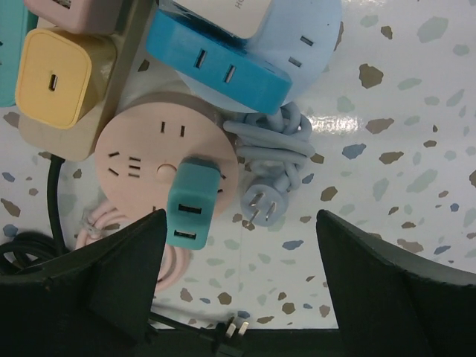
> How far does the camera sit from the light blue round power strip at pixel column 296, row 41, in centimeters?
16.2 centimeters.
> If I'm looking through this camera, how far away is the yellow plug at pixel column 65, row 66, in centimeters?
12.9 centimeters.
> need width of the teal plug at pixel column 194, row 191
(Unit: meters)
0.025 meters.
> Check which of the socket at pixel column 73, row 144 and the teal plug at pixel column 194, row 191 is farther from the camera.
The socket.
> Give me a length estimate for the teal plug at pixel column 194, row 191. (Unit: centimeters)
5.9 centimeters.
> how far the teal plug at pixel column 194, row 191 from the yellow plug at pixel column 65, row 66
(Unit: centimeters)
8.3 centimeters.
